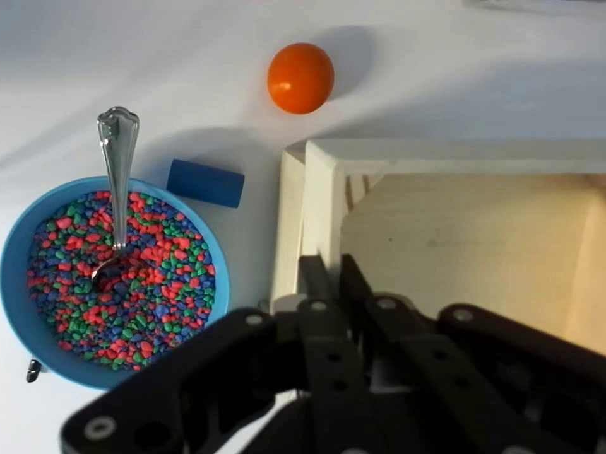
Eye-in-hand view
Pushing it away from the image centre, which direction does the light wooden box @ column 497, row 226 go: right or left? right
For the light wooden box @ column 497, row 226 to come late in a sideways sweep across the picture, which side should the sweep start on, left or right? left
